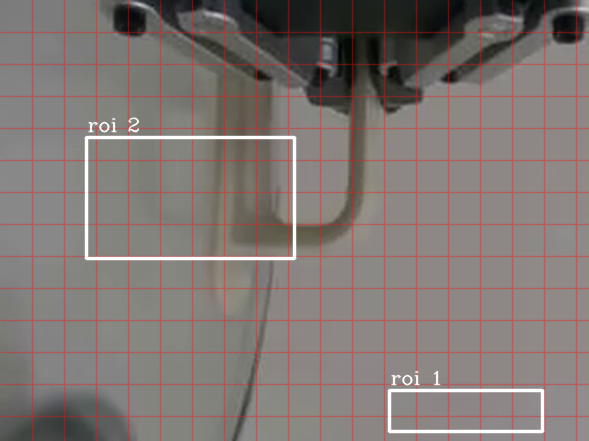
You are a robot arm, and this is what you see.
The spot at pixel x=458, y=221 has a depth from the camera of 0.55 meters.
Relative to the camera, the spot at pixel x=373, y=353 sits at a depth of 0.54 meters.
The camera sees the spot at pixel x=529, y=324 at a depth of 0.54 meters.
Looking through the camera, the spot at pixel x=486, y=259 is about 0.55 meters away.
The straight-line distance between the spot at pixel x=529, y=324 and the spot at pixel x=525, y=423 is 0.08 meters.
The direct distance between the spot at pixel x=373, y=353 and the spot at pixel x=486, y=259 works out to 0.12 meters.
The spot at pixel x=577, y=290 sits 0.54 meters from the camera.
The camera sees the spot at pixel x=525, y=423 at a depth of 0.53 meters.
